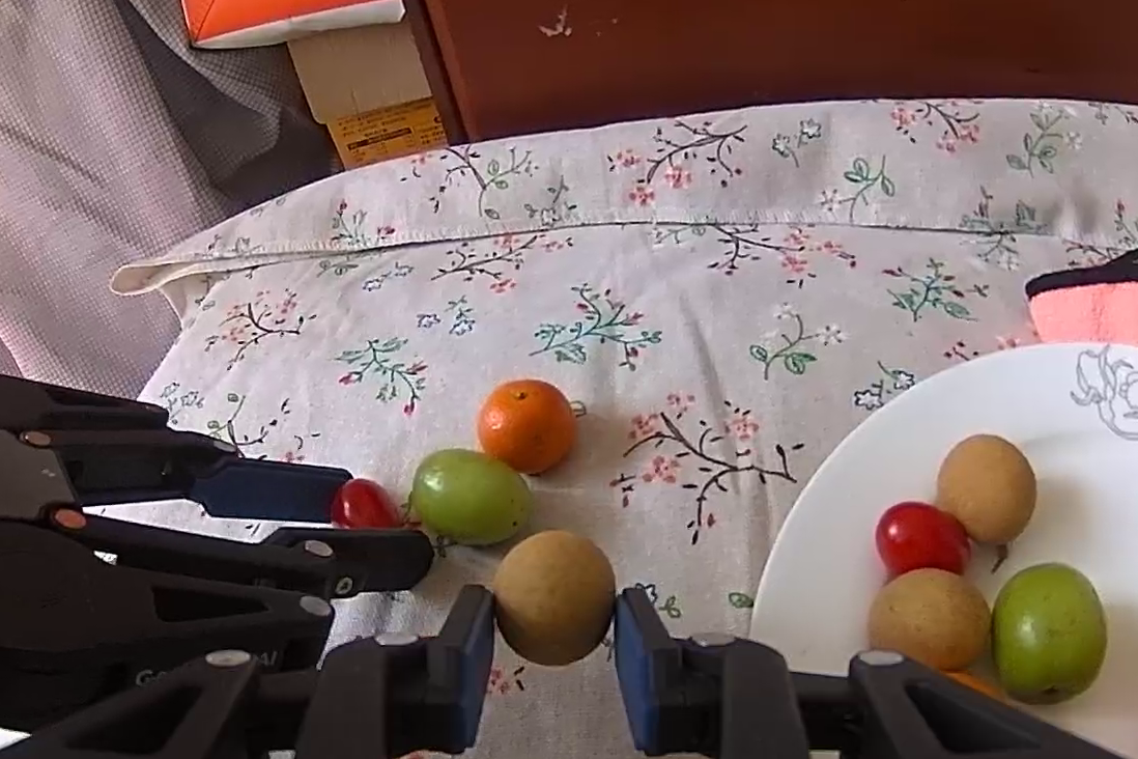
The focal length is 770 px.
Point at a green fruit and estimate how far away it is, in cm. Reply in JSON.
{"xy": [1046, 613], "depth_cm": 14.2}
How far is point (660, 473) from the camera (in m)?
0.235
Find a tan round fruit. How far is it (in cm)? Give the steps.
Position in the image: (557, 585)
Edges: (544, 532), (567, 665)
Span in pixels = √((567 - 544)² + (665 - 532)²) = 135 px
Real span ≈ 2.5 cm
Distance = focal length · real span / span in pixels = 770 · 2.5 / 135 = 14.3 cm
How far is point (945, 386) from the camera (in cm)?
20.9
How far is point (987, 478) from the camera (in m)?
0.172
